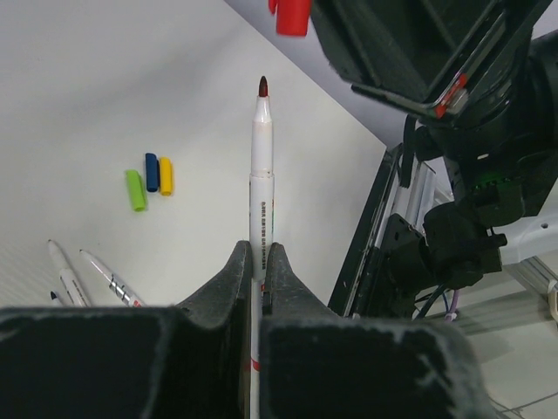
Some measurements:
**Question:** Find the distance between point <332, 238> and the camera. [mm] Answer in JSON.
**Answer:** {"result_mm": 449}

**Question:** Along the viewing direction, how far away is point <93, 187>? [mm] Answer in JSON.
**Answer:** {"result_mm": 317}

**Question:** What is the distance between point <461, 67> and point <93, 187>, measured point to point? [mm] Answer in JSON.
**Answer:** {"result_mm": 307}

